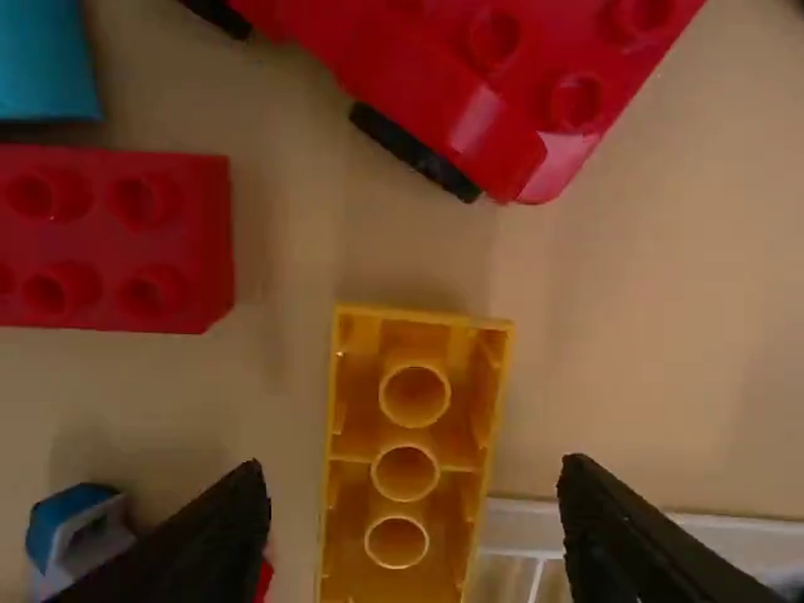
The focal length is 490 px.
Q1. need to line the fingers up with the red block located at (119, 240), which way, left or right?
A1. left

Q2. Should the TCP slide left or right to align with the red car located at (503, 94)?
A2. right

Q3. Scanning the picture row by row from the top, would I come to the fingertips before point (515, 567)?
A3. yes

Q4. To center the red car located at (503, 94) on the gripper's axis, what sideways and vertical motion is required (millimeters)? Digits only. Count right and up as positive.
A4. 14, 69

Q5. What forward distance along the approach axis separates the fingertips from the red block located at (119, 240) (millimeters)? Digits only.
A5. 14

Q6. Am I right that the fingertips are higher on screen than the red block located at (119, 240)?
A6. no

